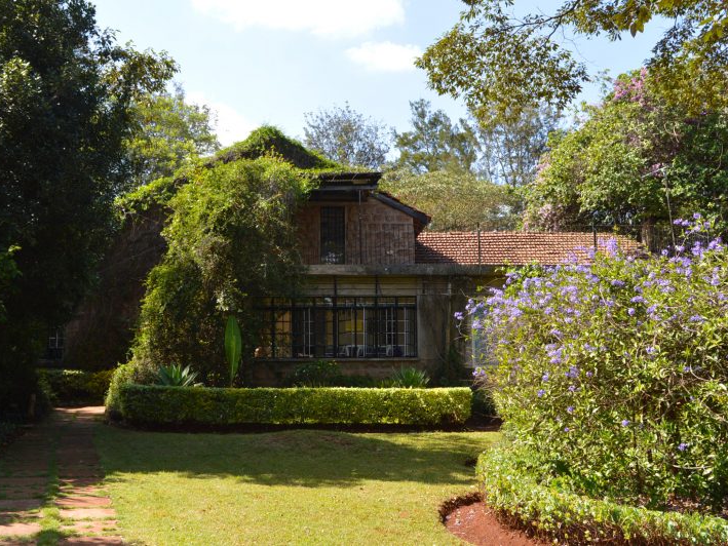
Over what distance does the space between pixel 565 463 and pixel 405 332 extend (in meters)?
11.4

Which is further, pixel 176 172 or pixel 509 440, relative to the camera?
pixel 176 172

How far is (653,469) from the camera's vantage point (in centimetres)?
678

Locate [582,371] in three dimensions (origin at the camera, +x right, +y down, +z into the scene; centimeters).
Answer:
(205, 92, 703)

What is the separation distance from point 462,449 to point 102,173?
8.18 meters

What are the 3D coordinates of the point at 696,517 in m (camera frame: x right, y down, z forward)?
(2.67, 1.97, 6.05)

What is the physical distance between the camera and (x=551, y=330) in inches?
300

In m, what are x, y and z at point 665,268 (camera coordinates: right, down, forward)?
(3.00, -0.05, 7.48)

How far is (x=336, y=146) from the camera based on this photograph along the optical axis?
42064 millimetres

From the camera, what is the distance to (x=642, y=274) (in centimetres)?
761

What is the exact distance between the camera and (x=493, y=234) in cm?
2332

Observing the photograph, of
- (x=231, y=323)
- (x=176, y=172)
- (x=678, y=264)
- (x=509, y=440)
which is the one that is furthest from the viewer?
(x=176, y=172)

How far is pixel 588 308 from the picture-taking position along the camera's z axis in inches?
291

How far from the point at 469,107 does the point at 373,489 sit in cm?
558

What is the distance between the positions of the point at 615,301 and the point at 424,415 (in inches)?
335

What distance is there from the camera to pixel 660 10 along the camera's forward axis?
8.63 m

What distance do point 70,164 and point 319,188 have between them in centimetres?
807

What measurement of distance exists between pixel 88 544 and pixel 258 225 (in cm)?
1054

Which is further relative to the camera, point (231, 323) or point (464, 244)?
point (464, 244)

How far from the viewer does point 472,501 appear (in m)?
9.03

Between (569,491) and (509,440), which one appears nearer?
(569,491)

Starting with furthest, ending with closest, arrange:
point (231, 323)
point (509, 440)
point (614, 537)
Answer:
point (231, 323) → point (509, 440) → point (614, 537)

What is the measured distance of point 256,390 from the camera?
15064 millimetres
